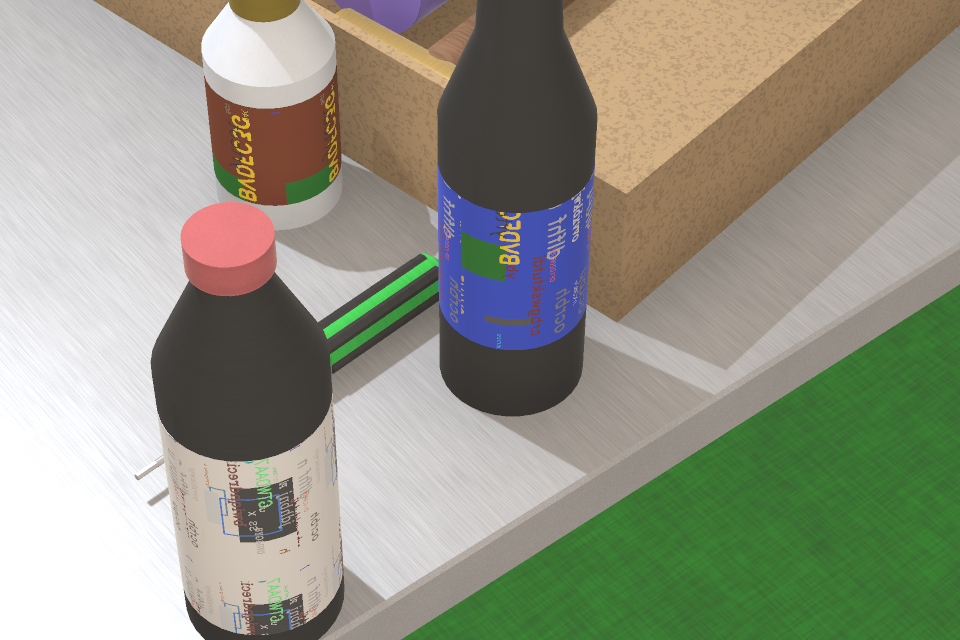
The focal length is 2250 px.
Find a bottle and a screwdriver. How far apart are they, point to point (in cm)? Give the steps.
Bottle: pixel (248, 438), depth ≈ 74.4 cm
Screwdriver: pixel (373, 315), depth ≈ 92.9 cm
Difference across the image ≈ 5.3 cm
Depth difference = 92.9 - 74.4 = 18.5 cm
Distance = √(difference across the image² + depth difference²) = √(5.3² + 18.5²) = 19.2 cm
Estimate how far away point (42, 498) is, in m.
0.887
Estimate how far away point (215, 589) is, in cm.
80.9
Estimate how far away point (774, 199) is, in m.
1.008
